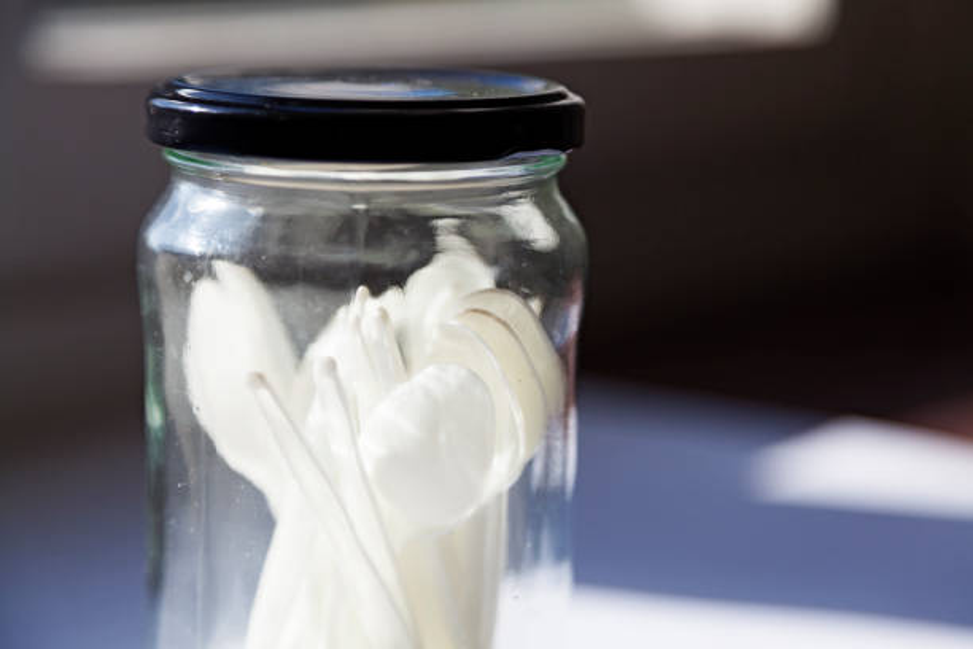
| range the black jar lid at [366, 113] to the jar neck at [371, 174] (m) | 0.016 |
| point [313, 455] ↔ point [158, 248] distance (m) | 0.057 |
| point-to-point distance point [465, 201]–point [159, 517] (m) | 0.084 |
